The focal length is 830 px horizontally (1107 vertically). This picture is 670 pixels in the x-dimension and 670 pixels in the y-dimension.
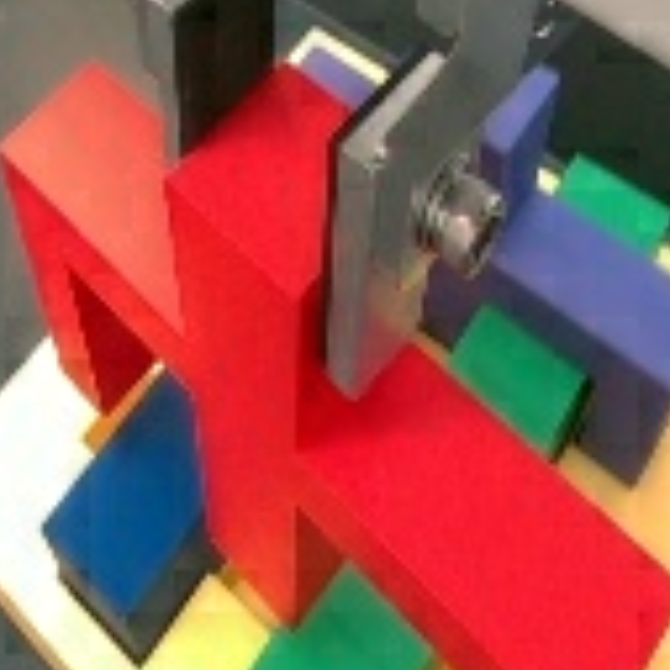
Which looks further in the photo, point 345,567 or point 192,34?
point 345,567

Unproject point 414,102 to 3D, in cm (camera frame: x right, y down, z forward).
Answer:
(1.1, -2.4, 11.9)

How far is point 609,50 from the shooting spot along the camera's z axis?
378mm

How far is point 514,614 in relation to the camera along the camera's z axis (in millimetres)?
145

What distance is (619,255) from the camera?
268 mm

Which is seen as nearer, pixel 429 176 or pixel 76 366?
pixel 429 176

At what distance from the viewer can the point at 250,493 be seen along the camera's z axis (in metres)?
0.186

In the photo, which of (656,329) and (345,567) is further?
(656,329)

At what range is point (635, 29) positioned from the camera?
7.4 centimetres

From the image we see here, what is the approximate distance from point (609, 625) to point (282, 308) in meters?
0.070

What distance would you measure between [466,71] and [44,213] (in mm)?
113

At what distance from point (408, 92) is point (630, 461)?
18.2 cm

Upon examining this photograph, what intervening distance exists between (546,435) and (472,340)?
1.31 inches

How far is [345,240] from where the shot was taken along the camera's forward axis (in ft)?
0.411

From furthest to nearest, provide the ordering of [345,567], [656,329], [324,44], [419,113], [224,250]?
[324,44]
[656,329]
[345,567]
[224,250]
[419,113]

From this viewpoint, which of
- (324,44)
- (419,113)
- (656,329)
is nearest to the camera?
(419,113)

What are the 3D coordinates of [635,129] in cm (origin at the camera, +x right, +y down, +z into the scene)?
(13.2, -6.7, 38.9)

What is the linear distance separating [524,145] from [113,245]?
130mm

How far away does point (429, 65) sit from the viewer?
12.4 centimetres

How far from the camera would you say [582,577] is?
14.9 cm

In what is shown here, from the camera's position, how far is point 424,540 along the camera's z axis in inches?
5.92

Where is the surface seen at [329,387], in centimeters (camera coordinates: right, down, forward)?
(-0.1, 0.8, 16.0)

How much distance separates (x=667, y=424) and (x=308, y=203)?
17.4cm
